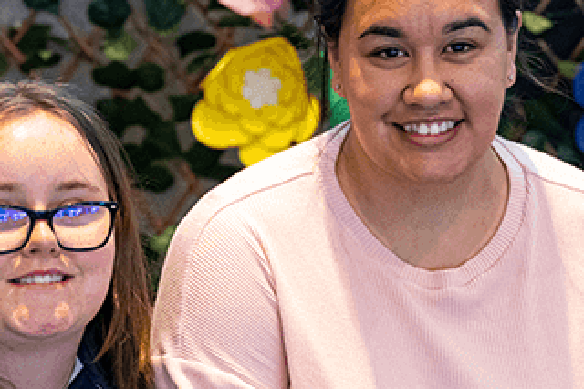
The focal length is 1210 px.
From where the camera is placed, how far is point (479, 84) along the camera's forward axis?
1195 mm

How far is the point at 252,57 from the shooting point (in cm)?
236

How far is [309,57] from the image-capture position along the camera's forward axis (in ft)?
4.82

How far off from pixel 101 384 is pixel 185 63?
140cm

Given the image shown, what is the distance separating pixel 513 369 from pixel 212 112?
1.27m

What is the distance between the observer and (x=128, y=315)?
1272 mm

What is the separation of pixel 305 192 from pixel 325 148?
0.07m

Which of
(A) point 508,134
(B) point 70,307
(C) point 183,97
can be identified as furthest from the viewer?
(C) point 183,97

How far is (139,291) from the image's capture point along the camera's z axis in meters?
1.29

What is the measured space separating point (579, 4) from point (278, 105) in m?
0.62

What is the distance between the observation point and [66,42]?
2.51 metres

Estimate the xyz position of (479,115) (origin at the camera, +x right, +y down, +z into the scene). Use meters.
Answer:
(0.19, -0.08, 1.21)

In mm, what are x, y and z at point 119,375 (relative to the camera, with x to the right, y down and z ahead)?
(-174, 183, 1240)

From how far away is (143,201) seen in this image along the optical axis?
2.43 m

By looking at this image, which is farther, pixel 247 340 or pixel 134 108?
pixel 134 108

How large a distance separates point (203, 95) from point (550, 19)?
0.70 meters

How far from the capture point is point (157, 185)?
2472 mm

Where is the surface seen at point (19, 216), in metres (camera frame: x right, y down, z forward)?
(-0.25, 0.02, 1.15)

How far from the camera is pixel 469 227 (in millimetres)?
1269

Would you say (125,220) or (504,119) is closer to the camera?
(125,220)

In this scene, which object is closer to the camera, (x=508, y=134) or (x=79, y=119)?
(x=79, y=119)

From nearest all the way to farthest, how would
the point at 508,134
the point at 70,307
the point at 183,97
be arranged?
the point at 70,307
the point at 508,134
the point at 183,97

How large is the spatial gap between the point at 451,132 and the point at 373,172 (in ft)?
0.35
